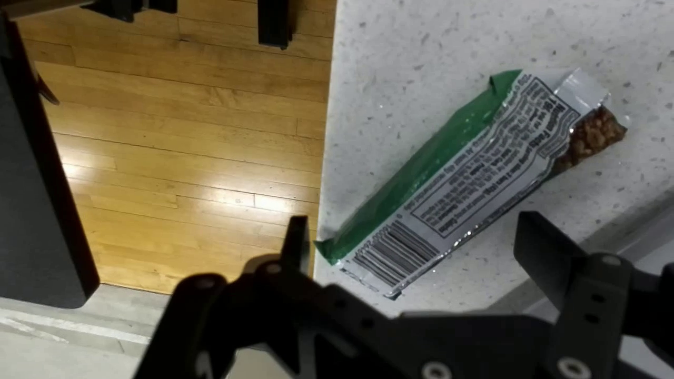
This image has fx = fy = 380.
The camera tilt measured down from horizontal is 56 degrees.
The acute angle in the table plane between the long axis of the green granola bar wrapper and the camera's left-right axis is 46 degrees.
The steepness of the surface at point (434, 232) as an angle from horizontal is 6 degrees.
